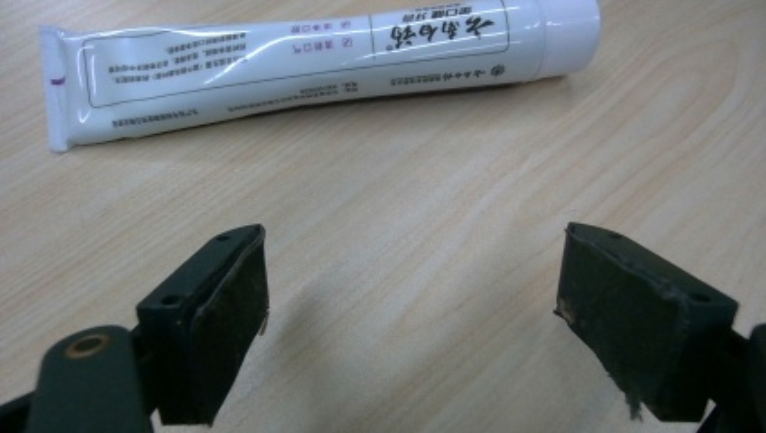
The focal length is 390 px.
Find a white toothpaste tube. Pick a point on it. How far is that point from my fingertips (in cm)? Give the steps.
Where the fingertips would meet: at (416, 242), depth ≈ 11.4 cm
White toothpaste tube: at (150, 80), depth ≈ 13.9 cm
Ahead = object depth - fingertip depth = 13.9 - 11.4 = 2.5 cm
Right of the fingertips ≈ -9.2 cm
Down from the fingertips ≈ -5.6 cm
Total distance = √(ahead² + right² + down²) = √(2.5² + (-9.2)² + (-5.6)²) = 11.1 cm
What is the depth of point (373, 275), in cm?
11.9
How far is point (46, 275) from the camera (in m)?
0.123
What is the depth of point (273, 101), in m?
0.139
